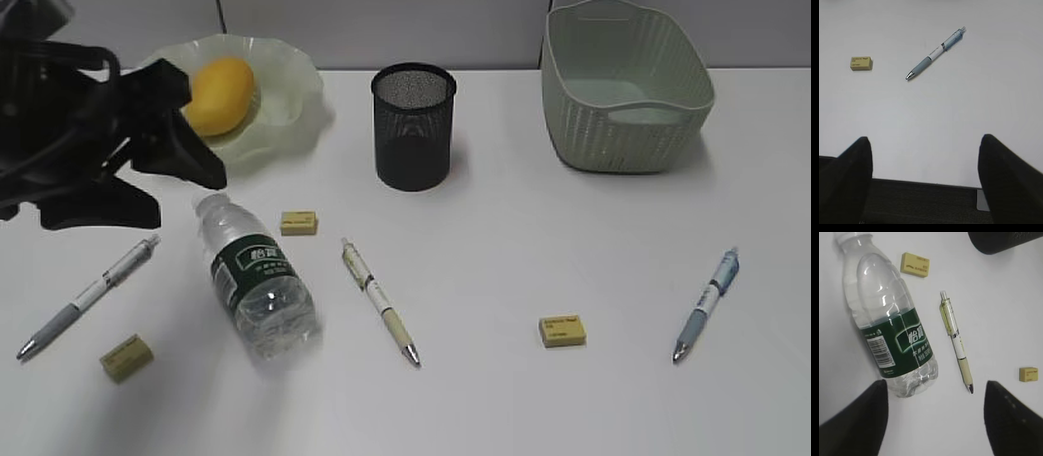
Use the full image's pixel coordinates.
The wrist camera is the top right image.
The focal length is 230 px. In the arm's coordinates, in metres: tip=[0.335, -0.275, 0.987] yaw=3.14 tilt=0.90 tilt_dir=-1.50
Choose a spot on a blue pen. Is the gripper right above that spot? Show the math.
Blue pen: at (936, 52)
Going straight down, the gripper lands at: (944, 215)
Gap right in the picture ≈ 0.006 m, after correcting for the viewing angle (in raw pixels, the point is left of the landing spot)
Gap up in the picture ≈ 0.223 m
Picture right, in the arm's axes = (cos(yaw), sin(yaw)) = (cos(3.14), sin(3.14)) = (-1.000, 0.002)
Picture up, in the arm's axes = (-sin(yaw), cos(yaw)) = (-0.002, -1.000)
Move = gap right * picture right + gap up * picture up = 0.006 * (-1.000, 0.002) + 0.223 * (-0.002, -1.000) = (-0.006, -0.223) m
New position = tip + move = (0.335, -0.275) + (-0.006, -0.223) = (0.329, -0.498) m
Length of the move = sqrt((-0.006)^2 + (-0.223)^2) = 0.223 m
Lined up (within 0.02 m)? 0.223 >= 0.02, so no
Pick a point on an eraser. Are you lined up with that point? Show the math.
Eraser: at (861, 63)
Going straight down, the gripper lands at: (944, 215)
Gap right in the picture ≈ -0.118 m
Gap up in the picture ≈ 0.207 m
Picture right, in the arm's axes = (cos(yaw), sin(yaw)) = (cos(3.14), sin(3.14)) = (-1.000, 0.002)
Picture up, in the arm's axes = (-sin(yaw), cos(yaw)) = (-0.002, -1.000)
Move = gap right * picture right + gap up * picture up = -0.118 * (-1.000, 0.002) + 0.207 * (-0.002, -1.000) = (0.118, -0.207) m
New position = tip + move = (0.335, -0.275) + (0.118, -0.207) = (0.453, -0.482) m
Length of the move = sqrt(0.118^2 + (-0.207)^2) = 0.238 m
Lined up (within 0.02 m)? 0.238 >= 0.02, so no
